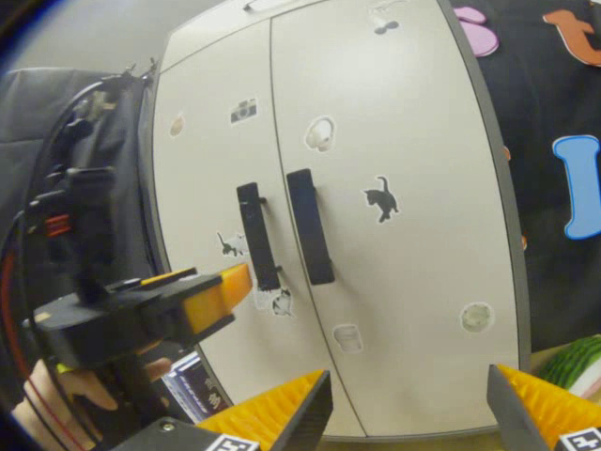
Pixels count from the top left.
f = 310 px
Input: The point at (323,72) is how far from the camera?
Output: ~347 mm
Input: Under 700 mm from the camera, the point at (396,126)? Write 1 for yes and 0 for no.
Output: 1
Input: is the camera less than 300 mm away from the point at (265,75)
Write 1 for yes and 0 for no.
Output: 0
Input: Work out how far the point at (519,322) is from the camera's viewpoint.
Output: ~253 mm
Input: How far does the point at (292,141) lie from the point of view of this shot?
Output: ~366 mm
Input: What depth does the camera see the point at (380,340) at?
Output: ~333 mm
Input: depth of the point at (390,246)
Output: ~321 mm
